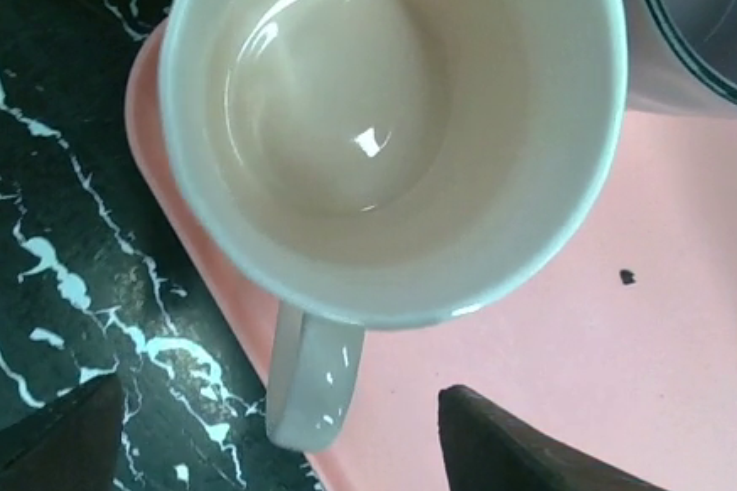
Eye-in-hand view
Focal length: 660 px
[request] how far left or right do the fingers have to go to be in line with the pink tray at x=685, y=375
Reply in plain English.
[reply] Maybe 14.6 centimetres to the right.
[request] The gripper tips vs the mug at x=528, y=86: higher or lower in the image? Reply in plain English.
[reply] In the image, the gripper tips appear lower than the mug at x=528, y=86.
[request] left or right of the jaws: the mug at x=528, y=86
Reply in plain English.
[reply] Pretty sure it's right.
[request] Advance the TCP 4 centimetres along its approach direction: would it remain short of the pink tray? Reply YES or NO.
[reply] YES
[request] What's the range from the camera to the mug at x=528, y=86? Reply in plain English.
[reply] Approximately 13.1 centimetres.
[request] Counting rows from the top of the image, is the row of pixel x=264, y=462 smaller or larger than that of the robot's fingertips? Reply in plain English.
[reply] The row number is larger for pixel x=264, y=462.
